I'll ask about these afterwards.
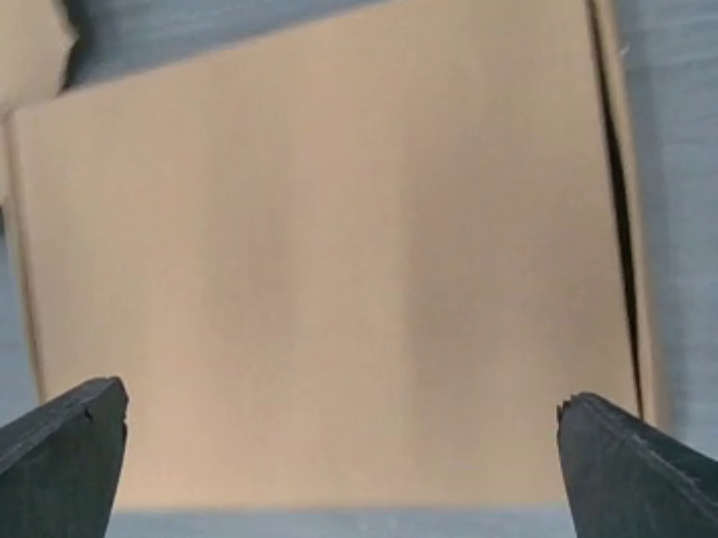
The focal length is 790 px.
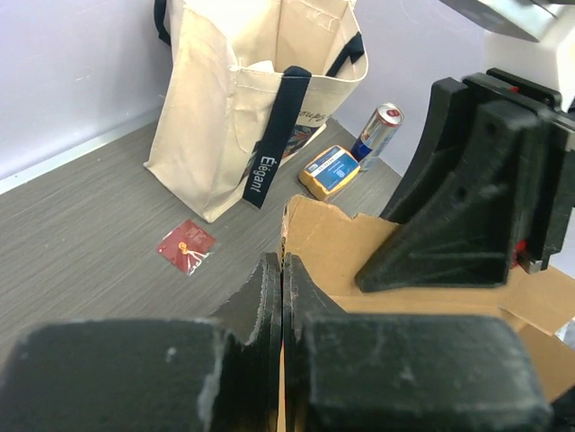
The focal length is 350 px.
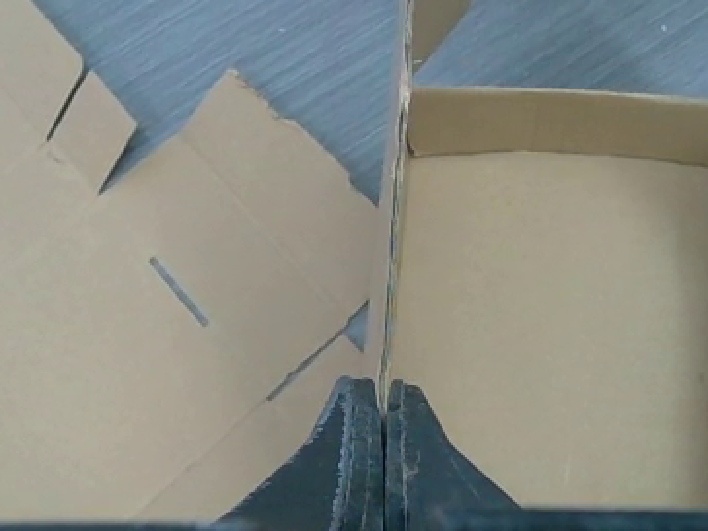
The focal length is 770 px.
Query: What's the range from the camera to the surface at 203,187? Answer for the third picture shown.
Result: 496 mm
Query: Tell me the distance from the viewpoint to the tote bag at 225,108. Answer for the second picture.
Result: 407 mm
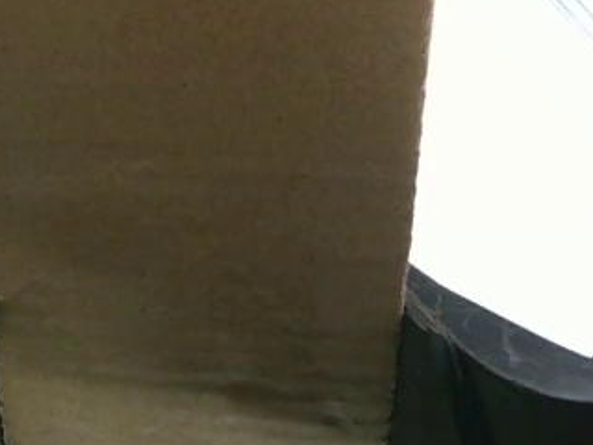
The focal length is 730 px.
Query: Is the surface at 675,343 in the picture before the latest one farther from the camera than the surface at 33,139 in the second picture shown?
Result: no
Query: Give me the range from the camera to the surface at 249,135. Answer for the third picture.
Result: 504 mm
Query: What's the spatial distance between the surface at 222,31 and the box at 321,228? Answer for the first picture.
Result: 141 mm
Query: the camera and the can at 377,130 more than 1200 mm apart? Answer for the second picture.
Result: no
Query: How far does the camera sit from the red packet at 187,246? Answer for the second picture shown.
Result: 525 mm
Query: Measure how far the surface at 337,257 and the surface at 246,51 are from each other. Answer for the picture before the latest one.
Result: 166 mm
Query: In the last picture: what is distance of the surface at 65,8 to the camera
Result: 75 mm
